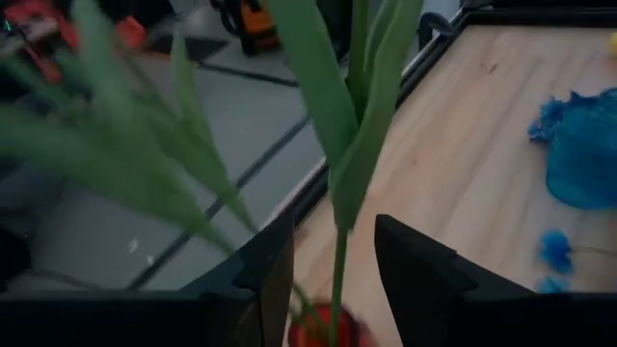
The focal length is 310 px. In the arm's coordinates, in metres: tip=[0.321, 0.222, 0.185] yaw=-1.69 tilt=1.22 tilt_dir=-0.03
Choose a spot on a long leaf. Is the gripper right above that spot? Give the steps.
Long leaf: at (303, 33)
Going straight down, the gripper lands at: (339, 230)
Gap right in the picture ≈ 0.002 m
Gap up in the picture ≈ 0.022 m
Picture right, in the arm's axes = (cos(yaw), sin(yaw)) = (cos(-1.69), sin(-1.69)) = (-0.119, -0.993)
Picture up, in the arm's axes = (-sin(yaw), cos(yaw)) = (0.993, -0.119)
Move = gap right × picture right + gap up × picture up = 0.002 × (-0.119, -0.993) + 0.022 × (0.993, -0.119) = (0.022, -0.005) m
Goal = tip + move = (0.321, 0.222) + (0.022, -0.005) = (0.343, 0.217) m
Distance to move = √(0.022² + (-0.005)²) = 0.023 m
Lined up (within 0.02 m)? 0.023 ≥ 0.02, so no
